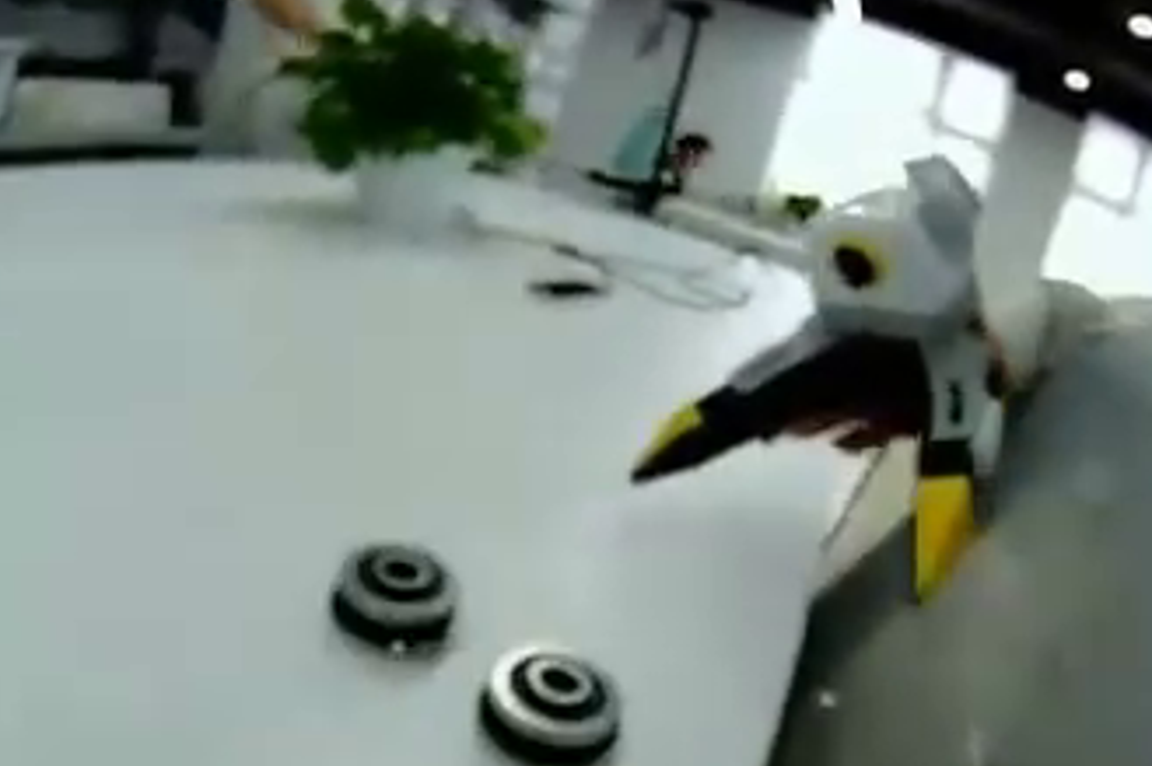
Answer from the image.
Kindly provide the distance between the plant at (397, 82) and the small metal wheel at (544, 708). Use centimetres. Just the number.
81.0
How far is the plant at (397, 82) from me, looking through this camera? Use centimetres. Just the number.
79.5
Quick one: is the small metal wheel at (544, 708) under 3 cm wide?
no
